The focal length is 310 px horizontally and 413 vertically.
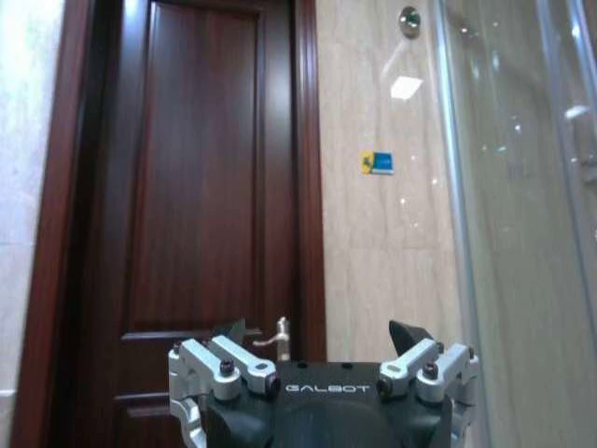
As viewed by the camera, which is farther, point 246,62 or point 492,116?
point 246,62

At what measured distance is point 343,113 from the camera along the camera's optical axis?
113.1 cm

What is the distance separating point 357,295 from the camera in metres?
1.020

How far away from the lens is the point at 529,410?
2.789 ft

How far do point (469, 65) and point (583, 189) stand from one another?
60.0 centimetres

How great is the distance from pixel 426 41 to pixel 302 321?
1.006 meters

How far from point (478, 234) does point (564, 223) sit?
0.323 metres

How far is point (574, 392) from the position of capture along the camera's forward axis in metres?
0.736

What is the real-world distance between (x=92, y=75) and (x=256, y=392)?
3.898ft

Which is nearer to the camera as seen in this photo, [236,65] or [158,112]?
[158,112]

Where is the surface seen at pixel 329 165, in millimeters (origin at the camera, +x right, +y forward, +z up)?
(93, 1085, 162)

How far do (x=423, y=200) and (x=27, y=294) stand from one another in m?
1.263

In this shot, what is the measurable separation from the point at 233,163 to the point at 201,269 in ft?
1.024

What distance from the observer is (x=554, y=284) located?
79.3 centimetres

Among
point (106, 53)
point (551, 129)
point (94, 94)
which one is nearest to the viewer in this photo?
point (551, 129)

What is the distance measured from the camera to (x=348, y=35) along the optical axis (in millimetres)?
1193

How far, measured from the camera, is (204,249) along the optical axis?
1044 millimetres

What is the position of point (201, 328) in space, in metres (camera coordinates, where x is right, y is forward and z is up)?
(-0.337, 0.994, -0.253)

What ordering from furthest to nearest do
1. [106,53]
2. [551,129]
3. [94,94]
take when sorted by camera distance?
[106,53] > [94,94] > [551,129]

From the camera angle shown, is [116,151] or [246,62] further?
[246,62]

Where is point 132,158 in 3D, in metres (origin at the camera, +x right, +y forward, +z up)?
(-0.598, 1.046, 0.177)

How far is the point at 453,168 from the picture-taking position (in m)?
1.154

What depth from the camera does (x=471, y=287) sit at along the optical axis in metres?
1.060
